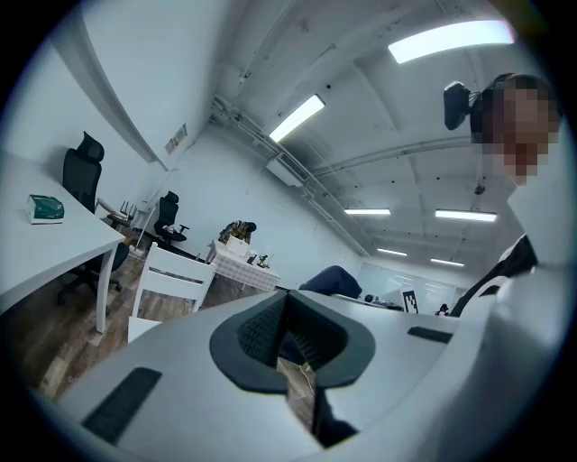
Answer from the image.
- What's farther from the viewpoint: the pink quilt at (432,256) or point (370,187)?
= Not in frame.
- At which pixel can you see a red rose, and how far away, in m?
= Not in frame.
